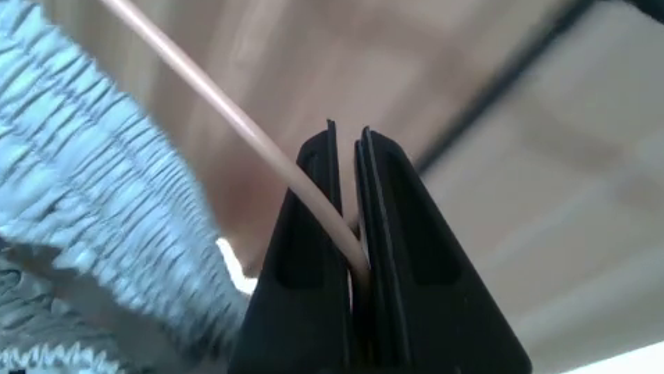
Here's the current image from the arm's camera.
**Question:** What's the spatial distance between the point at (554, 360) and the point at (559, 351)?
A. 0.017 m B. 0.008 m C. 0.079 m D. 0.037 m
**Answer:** D.

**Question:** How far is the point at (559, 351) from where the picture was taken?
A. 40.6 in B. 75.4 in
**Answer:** A.

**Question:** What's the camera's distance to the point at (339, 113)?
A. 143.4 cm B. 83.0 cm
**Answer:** B.

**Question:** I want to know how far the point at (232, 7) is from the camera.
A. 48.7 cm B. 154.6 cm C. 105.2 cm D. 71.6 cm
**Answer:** D.

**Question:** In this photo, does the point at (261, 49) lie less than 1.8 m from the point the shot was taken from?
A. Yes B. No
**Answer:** A.

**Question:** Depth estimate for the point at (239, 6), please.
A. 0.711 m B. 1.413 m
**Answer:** A.

